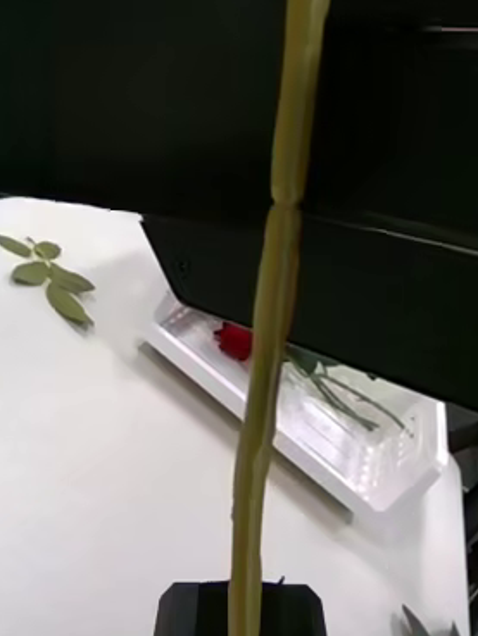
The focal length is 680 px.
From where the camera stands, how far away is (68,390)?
2.055 feet

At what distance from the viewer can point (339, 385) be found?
3.140ft

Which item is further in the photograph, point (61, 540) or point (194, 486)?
point (194, 486)

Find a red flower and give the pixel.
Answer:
(233,338)

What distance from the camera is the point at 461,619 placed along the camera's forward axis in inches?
28.96

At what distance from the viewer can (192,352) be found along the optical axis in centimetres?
73.7

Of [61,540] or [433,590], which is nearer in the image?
[61,540]

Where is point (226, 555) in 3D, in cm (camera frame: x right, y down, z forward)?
(-1.0, 20.1, 58.9)

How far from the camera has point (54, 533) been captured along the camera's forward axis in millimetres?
495

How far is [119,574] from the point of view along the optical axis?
19.83 inches

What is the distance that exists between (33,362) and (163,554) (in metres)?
0.210

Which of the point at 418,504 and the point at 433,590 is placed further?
the point at 418,504

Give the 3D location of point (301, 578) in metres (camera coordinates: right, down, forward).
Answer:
(0.056, 0.234, 0.627)

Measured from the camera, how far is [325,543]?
0.692 metres

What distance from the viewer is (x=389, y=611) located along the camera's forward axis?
67.0 cm

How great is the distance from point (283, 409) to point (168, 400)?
0.180m

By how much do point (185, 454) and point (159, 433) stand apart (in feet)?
0.104
